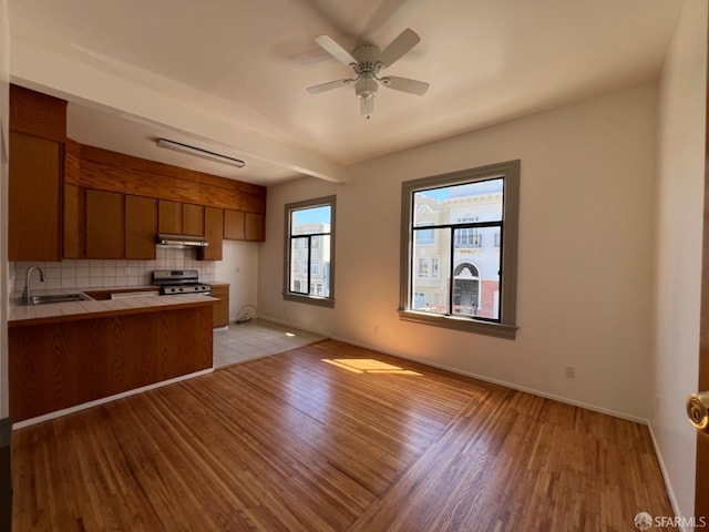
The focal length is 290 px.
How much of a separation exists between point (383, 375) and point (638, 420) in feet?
7.48

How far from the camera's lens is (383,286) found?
13.8 ft

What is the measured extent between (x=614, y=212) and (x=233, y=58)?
343 cm

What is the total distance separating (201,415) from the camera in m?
2.53

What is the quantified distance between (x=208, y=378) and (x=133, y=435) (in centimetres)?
105

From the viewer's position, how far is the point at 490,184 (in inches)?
130

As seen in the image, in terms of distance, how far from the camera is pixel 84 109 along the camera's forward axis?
9.62 feet

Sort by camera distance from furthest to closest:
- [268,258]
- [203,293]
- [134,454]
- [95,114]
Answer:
1. [268,258]
2. [203,293]
3. [95,114]
4. [134,454]

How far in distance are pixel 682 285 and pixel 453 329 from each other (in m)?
2.12

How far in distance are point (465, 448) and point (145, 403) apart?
2808 mm

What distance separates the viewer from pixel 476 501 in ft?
5.57

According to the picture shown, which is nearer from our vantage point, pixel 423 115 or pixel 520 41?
pixel 520 41

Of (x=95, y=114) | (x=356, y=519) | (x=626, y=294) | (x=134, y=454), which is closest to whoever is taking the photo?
(x=356, y=519)

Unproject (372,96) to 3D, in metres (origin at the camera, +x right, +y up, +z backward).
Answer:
(0.14, 1.34, -2.30)

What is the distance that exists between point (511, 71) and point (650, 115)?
1244mm

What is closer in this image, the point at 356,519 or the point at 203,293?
the point at 356,519

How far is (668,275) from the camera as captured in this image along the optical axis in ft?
6.29

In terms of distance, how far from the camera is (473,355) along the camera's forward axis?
11.1ft

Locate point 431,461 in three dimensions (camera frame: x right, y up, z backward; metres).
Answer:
(0.53, -1.36, -2.02)

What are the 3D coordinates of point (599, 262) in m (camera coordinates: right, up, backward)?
(2.22, 0.04, -2.63)

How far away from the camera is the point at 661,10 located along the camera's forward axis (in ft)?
5.77

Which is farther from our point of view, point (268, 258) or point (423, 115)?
point (268, 258)

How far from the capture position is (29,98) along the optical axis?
237 cm
